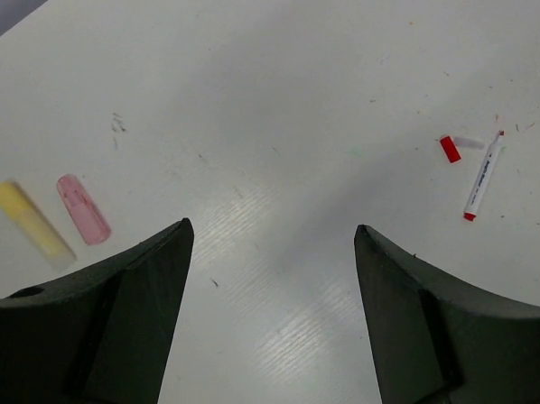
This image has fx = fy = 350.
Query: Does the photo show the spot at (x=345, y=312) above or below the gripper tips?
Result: Below
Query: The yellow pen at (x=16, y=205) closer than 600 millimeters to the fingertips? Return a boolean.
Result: True
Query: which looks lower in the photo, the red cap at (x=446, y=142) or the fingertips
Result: The fingertips
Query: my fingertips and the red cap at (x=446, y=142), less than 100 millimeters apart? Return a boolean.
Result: False
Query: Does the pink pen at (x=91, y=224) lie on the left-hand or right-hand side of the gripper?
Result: Left
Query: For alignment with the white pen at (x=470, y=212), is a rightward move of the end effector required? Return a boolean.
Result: True
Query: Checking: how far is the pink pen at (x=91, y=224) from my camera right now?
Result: 400 millimeters
